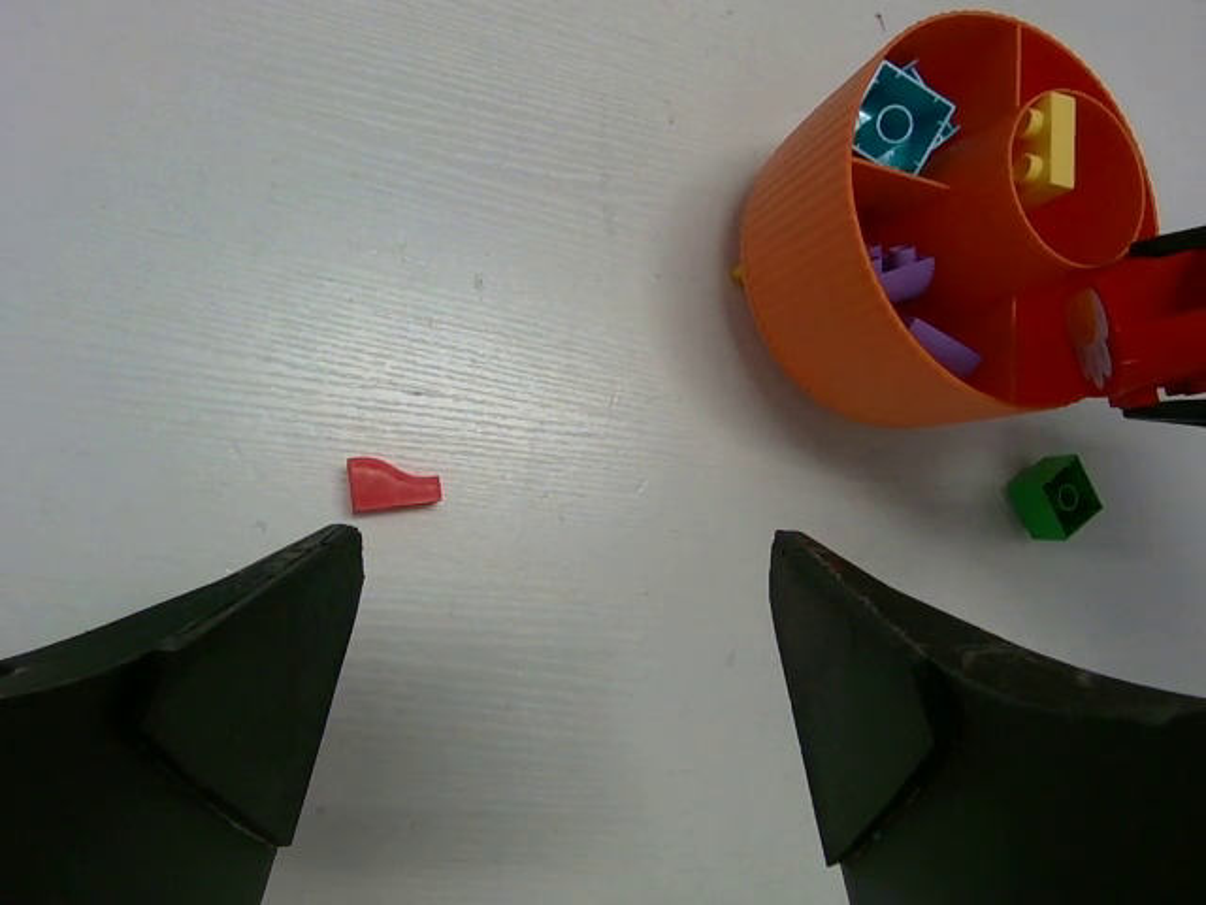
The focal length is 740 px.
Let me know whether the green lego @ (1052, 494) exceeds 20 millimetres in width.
yes
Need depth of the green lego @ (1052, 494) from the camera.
364 millimetres
